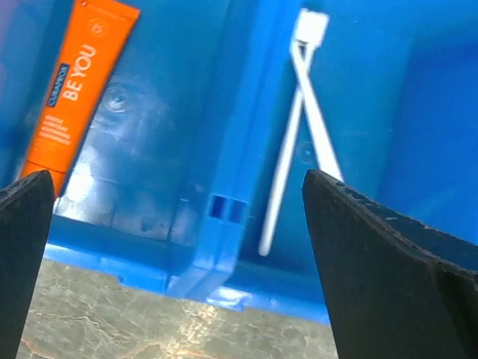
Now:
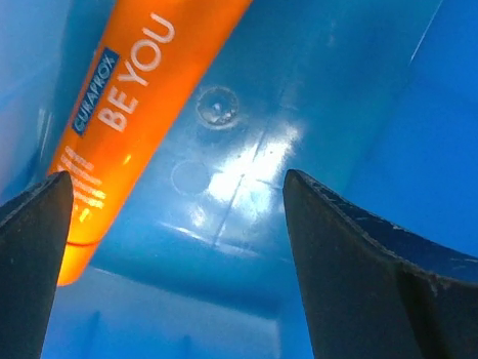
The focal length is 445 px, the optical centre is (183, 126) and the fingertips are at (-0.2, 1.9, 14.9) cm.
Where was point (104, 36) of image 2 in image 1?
[60, 57]
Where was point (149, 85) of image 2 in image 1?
[87, 76]
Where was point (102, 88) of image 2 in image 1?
[63, 81]
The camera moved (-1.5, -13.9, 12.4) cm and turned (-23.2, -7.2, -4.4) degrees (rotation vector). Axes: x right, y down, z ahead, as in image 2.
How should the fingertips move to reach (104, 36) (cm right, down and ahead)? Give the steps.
Same point in image 1: (60, 57)
Lens distortion: small
With the camera's turn undone = (60, 57) rotated by (23.2, 7.2, 4.4) degrees = (118, -156)
Shift in y = -156 - 36 = -192 px
Pixels from centre = -156 - 126 = -282 px
Depth = (focal length * move down - pixels from centre * move ahead) / shift = (445 * (-13.9) - (-282) * 12.4) / (-192) = (-6185.5 - (-3496.8)) / (-192) = -2688.7 / (-192) = 14.0 cm
Right of the camera = (x - centre x) * depth / focal length = (104 - 183) * 14.0 / 445 = -2.5 cm
Down from the camera = (y - centre y) * depth / focal length = (36 - 126) * 14.0 / 445 = -2.8 cm
From the fingertips = (right, down, depth) - fingertips = (-2.5, -2.8, 14.0) - (-0.2, 1.9, 14.9) = (-2.3, -4.7, -0.9) cm
Is that point where the fingertips would close? no
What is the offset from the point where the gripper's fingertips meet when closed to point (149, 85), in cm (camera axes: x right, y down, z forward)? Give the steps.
Same point in image 1: (87, 76)
Lens distortion: small
With the camera's turn undone = (87, 76) rotated by (23.2, 7.2, 4.4) degrees = (148, -130)
Shift in y = -130 - 85 = -215 px
Pixels from centre = -130 - 126 = -256 px
Depth = (focal length * move down - pixels from centre * move ahead) / shift = (445 * (-13.9) - (-256) * 12.4) / (-215) = (-6185.5 - (-3174.4)) / (-215) = -3011.1 / (-215) = 14.0 cm
Right of the camera = (x - centre x) * depth / focal length = (149 - 183) * 14.0 / 445 = -1.1 cm
Down from the camera = (y - centre y) * depth / focal length = (85 - 126) * 14.0 / 445 = -1.3 cm
From the fingertips = (right, down, depth) - fingertips = (-1.1, -1.3, 14.0) - (-0.2, 1.9, 14.9) = (-0.9, -3.2, -0.9) cm
Is that point where the fingertips would close? no
